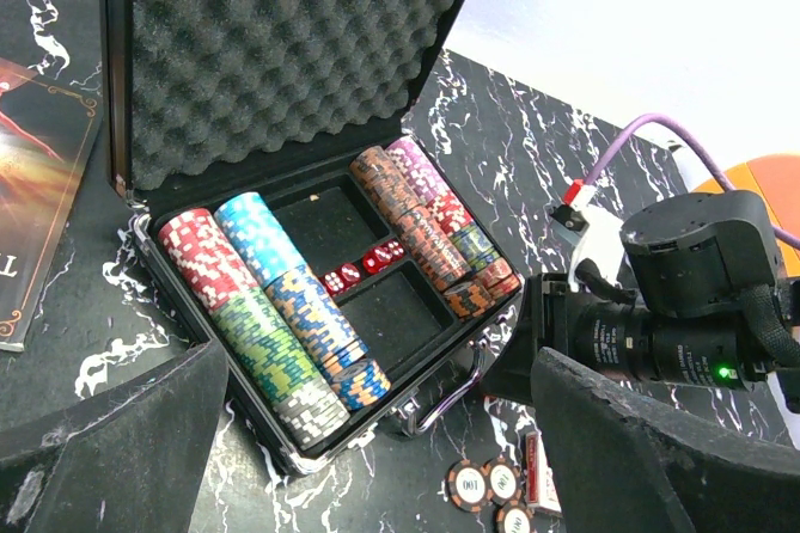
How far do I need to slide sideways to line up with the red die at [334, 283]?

Left 3.6 centimetres

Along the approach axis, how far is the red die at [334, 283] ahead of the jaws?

~18.3 centimetres

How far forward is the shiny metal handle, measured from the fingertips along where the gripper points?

~9.6 centimetres

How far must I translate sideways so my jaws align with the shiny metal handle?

Right 2.1 centimetres

